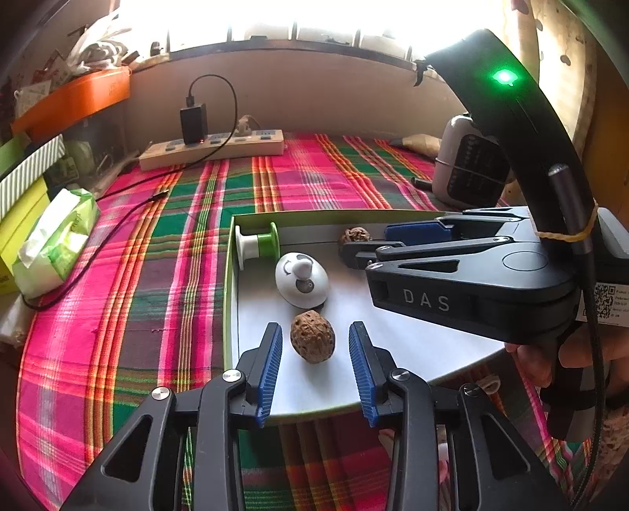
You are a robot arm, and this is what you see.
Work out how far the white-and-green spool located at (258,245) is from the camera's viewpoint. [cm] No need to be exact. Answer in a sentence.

I'd estimate 17 cm.

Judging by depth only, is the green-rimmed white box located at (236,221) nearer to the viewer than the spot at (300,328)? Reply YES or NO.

NO

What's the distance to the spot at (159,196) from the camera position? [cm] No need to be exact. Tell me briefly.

Looks like 25 cm.

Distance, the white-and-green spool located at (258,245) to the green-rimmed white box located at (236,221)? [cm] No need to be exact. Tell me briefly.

Looks like 3 cm.

